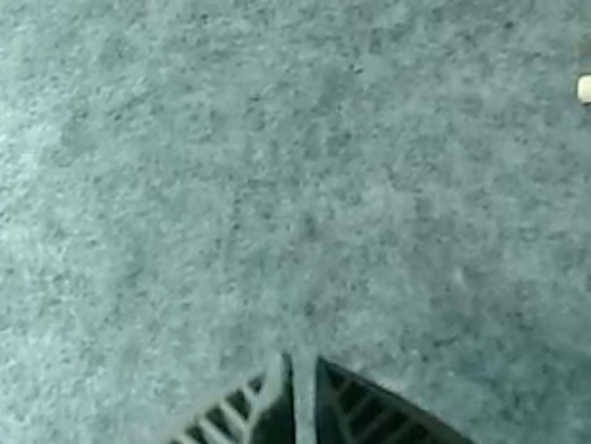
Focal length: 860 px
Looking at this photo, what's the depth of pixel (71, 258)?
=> about 213 mm
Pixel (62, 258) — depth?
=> about 214 mm
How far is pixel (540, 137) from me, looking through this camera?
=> about 179 mm
